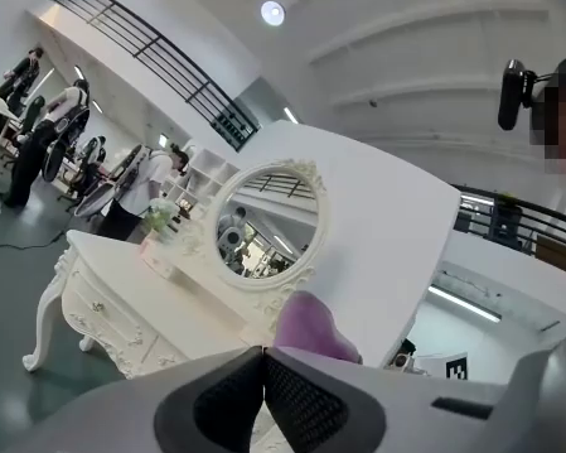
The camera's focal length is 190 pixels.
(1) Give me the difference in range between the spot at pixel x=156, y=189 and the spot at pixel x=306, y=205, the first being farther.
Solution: 0.61 m
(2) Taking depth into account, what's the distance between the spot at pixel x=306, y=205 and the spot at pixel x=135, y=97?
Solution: 4.39 m
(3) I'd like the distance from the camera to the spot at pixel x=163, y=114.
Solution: 3.14 m
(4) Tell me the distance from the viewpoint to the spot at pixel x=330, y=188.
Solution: 1.55 m
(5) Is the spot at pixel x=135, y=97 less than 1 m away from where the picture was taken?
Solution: no
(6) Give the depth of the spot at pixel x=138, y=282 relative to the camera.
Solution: 0.50 m
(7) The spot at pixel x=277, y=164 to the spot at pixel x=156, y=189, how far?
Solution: 1.36 m
